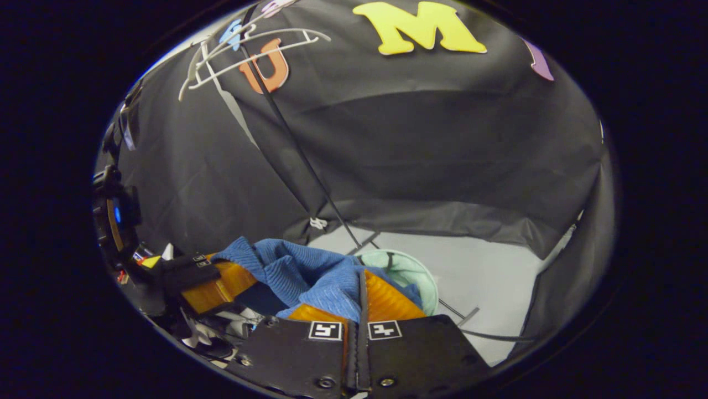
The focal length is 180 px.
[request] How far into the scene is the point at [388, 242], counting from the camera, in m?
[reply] about 1.05 meters
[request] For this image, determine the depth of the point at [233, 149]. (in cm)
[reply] about 72 centimeters
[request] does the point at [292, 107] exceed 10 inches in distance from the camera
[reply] yes
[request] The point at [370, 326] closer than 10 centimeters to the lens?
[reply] yes
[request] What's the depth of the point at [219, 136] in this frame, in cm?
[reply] about 64 centimeters
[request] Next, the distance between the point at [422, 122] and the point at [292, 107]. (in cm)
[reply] about 53 centimeters
